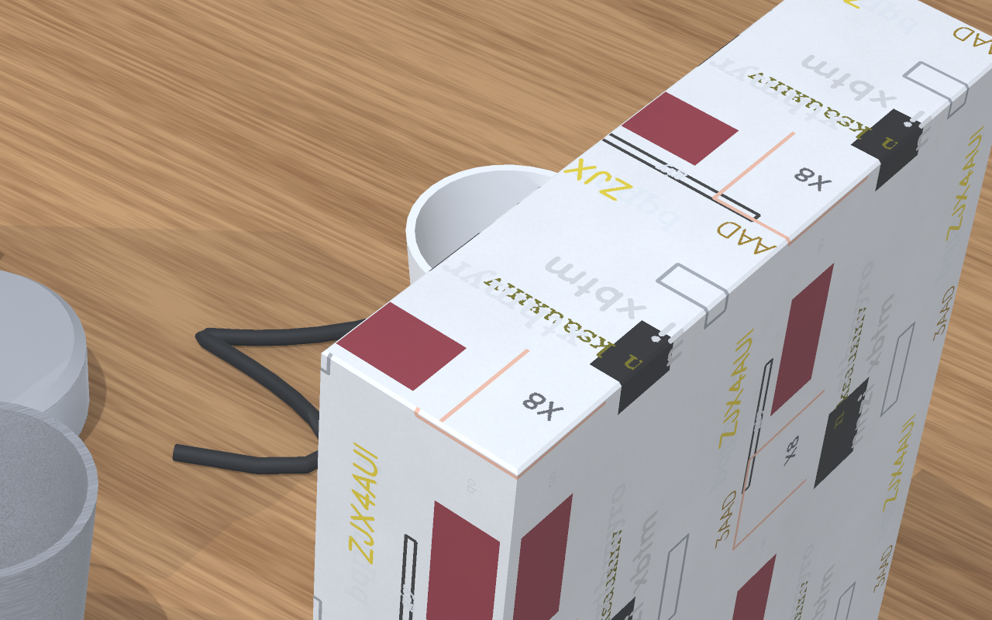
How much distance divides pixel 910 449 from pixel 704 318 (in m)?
0.193

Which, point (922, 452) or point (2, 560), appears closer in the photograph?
point (2, 560)

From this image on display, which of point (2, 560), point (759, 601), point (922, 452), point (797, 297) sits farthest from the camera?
point (922, 452)

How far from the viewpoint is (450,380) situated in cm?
60.1

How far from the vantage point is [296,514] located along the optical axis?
94.9 cm

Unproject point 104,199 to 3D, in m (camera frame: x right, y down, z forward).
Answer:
(-0.152, -0.043, 1.064)

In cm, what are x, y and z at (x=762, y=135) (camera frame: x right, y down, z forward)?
(6.5, -4.3, 67.2)

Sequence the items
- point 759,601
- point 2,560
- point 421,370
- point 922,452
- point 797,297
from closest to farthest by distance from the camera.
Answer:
point 421,370
point 797,297
point 759,601
point 2,560
point 922,452

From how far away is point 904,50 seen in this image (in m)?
0.701

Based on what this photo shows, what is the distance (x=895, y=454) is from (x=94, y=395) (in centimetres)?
32.4

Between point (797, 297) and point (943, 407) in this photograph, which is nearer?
point (797, 297)

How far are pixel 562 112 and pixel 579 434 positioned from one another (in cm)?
53.6

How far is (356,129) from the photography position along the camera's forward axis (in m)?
1.106

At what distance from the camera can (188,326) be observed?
1.014 m

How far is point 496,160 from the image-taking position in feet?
3.601

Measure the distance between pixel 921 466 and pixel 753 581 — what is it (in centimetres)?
25.9

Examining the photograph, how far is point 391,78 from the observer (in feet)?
3.714

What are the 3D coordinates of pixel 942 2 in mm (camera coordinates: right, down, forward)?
(194, -134, 1197)

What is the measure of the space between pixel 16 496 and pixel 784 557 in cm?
24.8

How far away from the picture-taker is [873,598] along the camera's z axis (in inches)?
33.14

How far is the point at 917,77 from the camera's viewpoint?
69.3cm

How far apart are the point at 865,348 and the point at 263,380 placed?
12.68 inches
